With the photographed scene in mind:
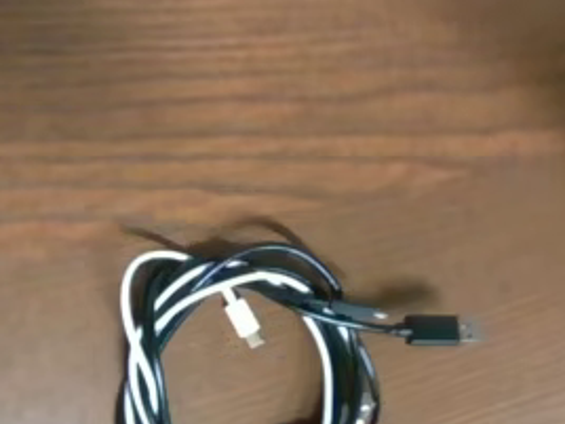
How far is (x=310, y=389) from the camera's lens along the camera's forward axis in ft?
1.121

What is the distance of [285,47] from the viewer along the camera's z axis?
36.6 centimetres

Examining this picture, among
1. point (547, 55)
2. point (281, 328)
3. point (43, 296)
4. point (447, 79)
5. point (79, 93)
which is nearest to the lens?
point (43, 296)

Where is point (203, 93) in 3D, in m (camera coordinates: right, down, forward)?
(-0.040, -0.058, 0.340)

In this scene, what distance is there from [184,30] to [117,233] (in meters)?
0.107

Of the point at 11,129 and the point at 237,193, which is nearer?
the point at 11,129

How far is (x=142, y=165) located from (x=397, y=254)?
0.483 ft

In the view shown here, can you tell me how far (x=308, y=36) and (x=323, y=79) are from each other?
0.93 inches

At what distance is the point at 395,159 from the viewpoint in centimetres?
38.7

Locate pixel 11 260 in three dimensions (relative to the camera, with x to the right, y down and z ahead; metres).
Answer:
(-0.117, 0.021, 0.286)

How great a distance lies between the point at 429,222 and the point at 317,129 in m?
0.084

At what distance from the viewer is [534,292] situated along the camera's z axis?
0.419 metres

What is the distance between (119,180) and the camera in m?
0.313

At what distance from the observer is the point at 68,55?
31.2 cm

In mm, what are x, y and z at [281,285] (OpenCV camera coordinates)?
(-1, 36, 328)

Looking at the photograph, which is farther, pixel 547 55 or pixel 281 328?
pixel 547 55

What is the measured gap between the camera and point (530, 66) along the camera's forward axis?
445 mm

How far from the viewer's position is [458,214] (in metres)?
0.401

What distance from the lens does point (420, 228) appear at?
0.388 meters

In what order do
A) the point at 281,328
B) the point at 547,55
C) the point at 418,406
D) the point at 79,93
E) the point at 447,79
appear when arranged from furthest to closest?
the point at 547,55 > the point at 447,79 > the point at 418,406 > the point at 281,328 > the point at 79,93

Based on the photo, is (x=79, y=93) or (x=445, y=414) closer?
(x=79, y=93)

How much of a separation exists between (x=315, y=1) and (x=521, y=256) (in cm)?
19.1

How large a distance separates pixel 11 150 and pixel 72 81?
0.043 m
